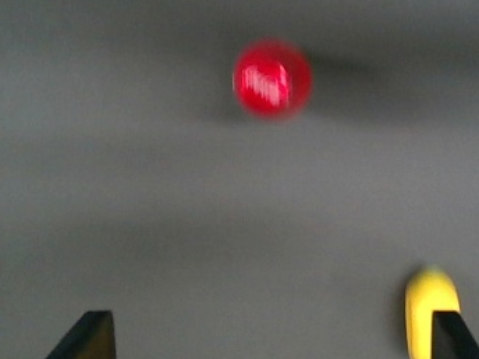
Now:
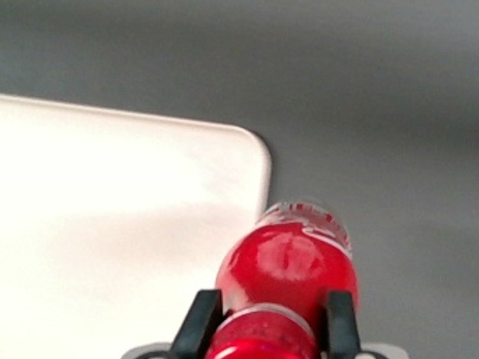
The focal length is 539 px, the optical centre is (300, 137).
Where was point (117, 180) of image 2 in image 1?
out of view
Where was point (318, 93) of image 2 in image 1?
[4, 12]
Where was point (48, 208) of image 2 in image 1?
out of view
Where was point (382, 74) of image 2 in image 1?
out of view
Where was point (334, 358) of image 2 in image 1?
on the gripper
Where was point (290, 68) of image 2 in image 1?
out of view
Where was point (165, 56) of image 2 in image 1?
out of view
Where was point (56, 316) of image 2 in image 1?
out of view
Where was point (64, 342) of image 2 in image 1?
out of view
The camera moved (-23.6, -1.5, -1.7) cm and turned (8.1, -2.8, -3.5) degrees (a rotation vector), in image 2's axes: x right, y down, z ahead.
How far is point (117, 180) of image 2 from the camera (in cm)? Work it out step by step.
Match in image 1: out of view, so can't triangulate
Estimated depth ≈ 49.3 cm
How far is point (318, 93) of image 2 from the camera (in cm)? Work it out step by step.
Match in image 1: (4, 12)
Lens distortion: small
Without the rotation = (4, 12) rotated by (-8.1, 2.8, 3.5) degrees = (49, 76)
Disparity in x = 49 − 318 = -269 px
Pixels from centre = 49 − 300 = -251 px
Depth = (focal length × move right − pixels from centre × move ahead) ÷ disparity = (539 × (-23.6) − (-251) × (-1.7)) ÷ (-269) = (-12720.4 − 426.7) ÷ (-269) = -13147.1 ÷ (-269) = 48.9 cm
